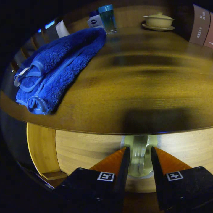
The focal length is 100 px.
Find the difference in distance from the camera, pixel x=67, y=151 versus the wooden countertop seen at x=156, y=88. About 157 millimetres
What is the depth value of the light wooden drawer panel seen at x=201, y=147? About 112 millimetres
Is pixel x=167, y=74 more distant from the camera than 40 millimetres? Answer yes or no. Yes
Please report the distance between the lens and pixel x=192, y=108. About 59 millimetres
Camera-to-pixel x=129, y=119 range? About 78 millimetres
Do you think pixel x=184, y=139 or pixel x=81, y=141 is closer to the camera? Pixel x=184, y=139
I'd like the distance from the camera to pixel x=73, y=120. About 101 millimetres
